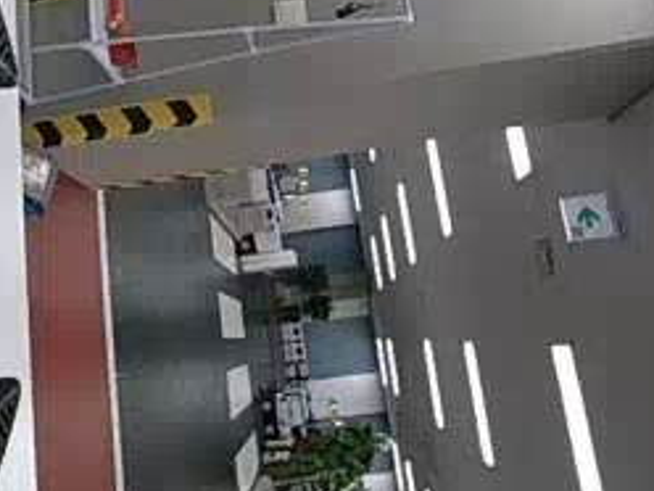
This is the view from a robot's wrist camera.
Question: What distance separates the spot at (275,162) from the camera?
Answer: The depth is 9.5 feet.

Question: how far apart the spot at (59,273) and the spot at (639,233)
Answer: Roughly 9.1 feet.

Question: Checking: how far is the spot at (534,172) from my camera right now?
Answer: Maybe 13.4 feet.

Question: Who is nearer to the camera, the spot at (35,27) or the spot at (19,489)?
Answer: Looks like the spot at (19,489).

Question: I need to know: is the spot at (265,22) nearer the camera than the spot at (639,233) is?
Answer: Yes.

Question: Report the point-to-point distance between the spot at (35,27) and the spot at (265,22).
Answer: Straight line: 3.2 feet.

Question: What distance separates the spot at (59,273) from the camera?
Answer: Depth: 8.3 feet.

